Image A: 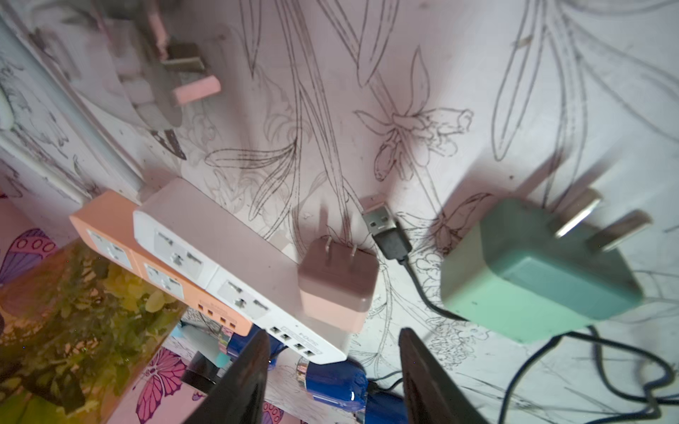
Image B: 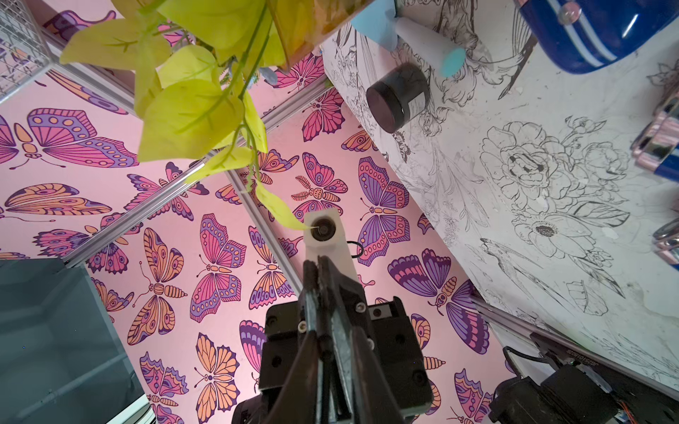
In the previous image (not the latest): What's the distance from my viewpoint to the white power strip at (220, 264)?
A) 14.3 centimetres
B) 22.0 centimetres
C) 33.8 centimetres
A)
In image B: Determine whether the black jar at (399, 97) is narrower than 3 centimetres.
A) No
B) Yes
A)
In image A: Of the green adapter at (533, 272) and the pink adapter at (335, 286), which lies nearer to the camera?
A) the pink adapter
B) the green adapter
B)
